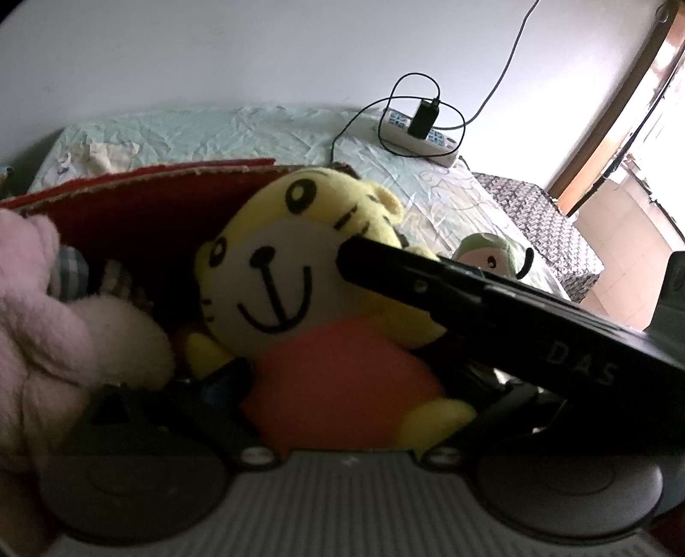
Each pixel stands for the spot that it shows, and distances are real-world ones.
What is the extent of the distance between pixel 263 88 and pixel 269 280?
537 mm

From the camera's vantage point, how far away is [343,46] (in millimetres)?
478

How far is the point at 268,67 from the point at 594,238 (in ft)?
8.363

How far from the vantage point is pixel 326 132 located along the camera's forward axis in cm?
50.8

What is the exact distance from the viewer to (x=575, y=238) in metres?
0.961

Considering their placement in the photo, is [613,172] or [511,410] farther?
[613,172]

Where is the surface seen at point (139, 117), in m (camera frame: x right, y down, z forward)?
(-0.356, -0.278, 0.382)

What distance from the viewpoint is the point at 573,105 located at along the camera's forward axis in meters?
0.788

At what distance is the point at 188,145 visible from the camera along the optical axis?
0.374 m

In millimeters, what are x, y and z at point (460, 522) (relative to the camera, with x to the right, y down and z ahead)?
(18, 40, 40)

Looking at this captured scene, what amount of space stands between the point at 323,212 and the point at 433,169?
48.4 cm

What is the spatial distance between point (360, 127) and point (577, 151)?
1.124m

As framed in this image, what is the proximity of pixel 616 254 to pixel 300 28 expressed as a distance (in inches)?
100.27

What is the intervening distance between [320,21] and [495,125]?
59.2 centimetres

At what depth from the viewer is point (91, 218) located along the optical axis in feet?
0.436

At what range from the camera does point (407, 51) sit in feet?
1.712

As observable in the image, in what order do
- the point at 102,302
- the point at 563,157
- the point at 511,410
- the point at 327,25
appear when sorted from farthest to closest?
the point at 563,157, the point at 327,25, the point at 102,302, the point at 511,410

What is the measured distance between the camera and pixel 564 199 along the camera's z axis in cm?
121.7

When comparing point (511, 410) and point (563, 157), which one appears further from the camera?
point (563, 157)

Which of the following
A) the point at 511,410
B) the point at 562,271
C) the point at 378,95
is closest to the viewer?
the point at 511,410

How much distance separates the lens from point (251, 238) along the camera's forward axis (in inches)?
5.34

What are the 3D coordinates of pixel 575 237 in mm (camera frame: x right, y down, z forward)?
(831, -179, 974)

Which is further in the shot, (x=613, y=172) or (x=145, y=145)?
(x=613, y=172)
